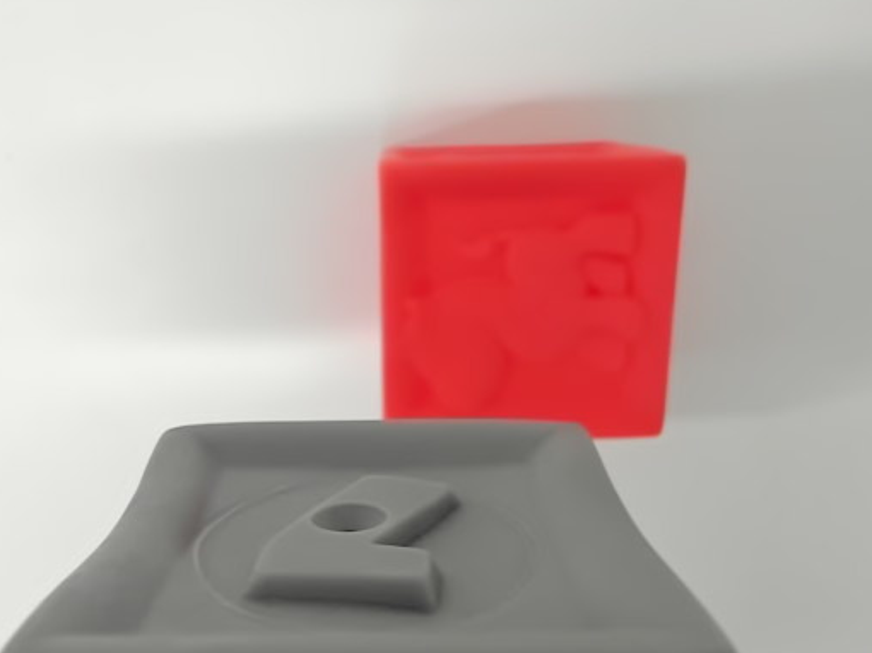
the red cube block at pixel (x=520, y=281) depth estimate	16.0 cm
